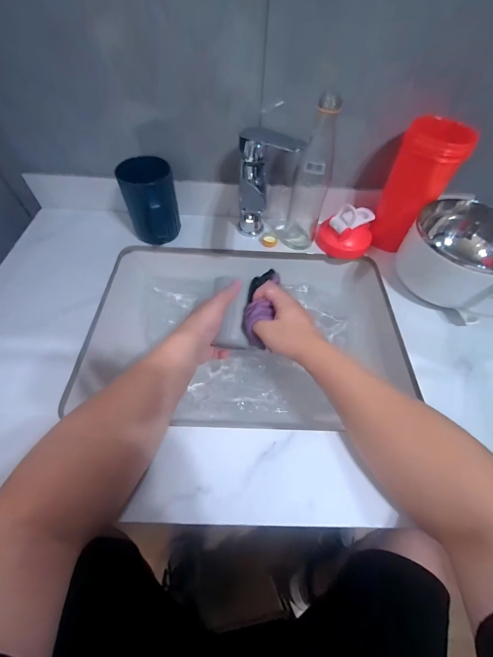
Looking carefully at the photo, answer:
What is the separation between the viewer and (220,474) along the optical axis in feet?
0.972

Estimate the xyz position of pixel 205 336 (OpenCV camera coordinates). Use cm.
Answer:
(-5.4, 1.0, 36.3)

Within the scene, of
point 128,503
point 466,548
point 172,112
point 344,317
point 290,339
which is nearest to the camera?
point 466,548

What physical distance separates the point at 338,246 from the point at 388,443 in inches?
12.99

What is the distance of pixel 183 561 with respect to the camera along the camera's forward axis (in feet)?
2.852

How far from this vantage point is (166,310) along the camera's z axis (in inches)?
21.19

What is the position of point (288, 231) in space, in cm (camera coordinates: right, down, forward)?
(7.8, -17.8, 51.2)

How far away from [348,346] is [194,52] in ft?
1.543

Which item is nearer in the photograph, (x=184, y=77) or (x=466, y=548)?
(x=466, y=548)

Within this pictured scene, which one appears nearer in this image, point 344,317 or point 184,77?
point 184,77

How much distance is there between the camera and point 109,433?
25.3 centimetres

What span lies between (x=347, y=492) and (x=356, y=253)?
375mm

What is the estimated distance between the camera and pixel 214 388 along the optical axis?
45.9 centimetres

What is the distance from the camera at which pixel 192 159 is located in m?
0.463

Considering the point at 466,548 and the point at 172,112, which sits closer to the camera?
the point at 466,548

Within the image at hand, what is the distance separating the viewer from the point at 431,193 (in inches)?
15.99

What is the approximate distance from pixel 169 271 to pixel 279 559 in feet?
3.119

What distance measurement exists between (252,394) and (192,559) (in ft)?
2.564

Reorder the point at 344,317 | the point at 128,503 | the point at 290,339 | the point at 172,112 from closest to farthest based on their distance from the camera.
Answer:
1. the point at 128,503
2. the point at 290,339
3. the point at 172,112
4. the point at 344,317

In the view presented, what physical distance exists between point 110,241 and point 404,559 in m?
0.758

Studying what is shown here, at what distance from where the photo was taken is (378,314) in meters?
0.476

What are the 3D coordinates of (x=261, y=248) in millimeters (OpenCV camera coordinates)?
(26, -143, 499)

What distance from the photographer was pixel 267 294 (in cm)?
39.2
